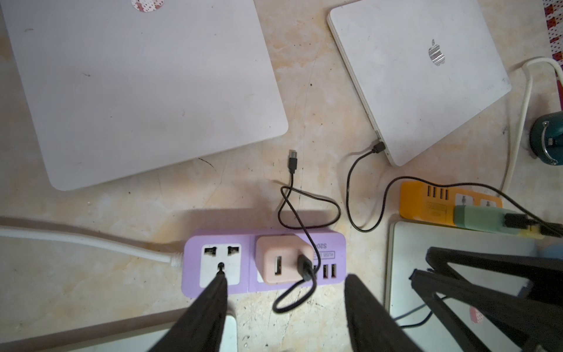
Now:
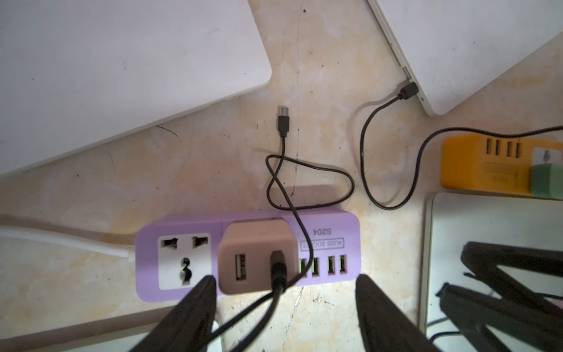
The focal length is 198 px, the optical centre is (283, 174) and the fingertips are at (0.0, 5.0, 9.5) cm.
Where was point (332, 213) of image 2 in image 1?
[326, 232]
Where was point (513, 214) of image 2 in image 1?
[445, 238]
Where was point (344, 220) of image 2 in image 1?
[335, 237]
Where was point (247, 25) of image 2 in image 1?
[272, 91]
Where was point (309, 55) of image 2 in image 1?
[313, 116]
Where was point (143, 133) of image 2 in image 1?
[187, 163]
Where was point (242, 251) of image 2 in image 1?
[279, 254]
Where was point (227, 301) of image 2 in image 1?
[241, 302]
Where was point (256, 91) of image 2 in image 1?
[275, 138]
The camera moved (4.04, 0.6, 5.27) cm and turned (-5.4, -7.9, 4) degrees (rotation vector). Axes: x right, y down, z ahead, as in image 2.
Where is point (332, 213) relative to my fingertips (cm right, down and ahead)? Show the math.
Same point in image 1: (326, 232)
Lens distortion: small
With the camera's turn undone = (326, 232) rotated by (5.4, 7.9, -4) degrees = (358, 210)
Parallax in x = 358 - 332 = 26 px
Pixels from centre = 358 - 283 = 75 px
Depth = (focal length * move right - pixels from centre * move ahead) / parallax = (198 * 4.04 - 75 * 5.27) / 26 = (799.92 - 395.25) / 26 = 404.67 / 26 = 15.6 cm
Right of the camera ~ 3.9 cm
Down from the camera ~ 2.9 cm
Offset = (right, down, depth) - fingertips = (3.9, 2.9, 15.6) - (0.0, 5.0, 9.5) = (3.9, -2.1, 6.1) cm
Between the fingers? no
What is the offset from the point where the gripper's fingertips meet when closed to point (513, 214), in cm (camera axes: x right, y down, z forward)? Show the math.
Same point in image 1: (445, 238)
Lens distortion: small
With the camera's turn undone = (445, 238) rotated by (5.4, 7.9, -4) degrees = (496, 212)
Parallax in x = 496 - 513 = -17 px
Pixels from centre = 496 - 283 = 213 px
Depth = (focal length * move right - pixels from centre * move ahead) / parallax = (198 * 4.04 - 213 * 5.27) / (-17) = (799.92 - 1122.51) / (-17) = -322.59 / (-17) = 19.0 cm
Right of the camera ~ 22.2 cm
Down from the camera ~ 3.6 cm
Offset = (right, down, depth) - fingertips = (22.2, 3.6, 19.0) - (0.0, 5.0, 9.5) = (22.2, -1.4, 9.5) cm
Between the fingers? no
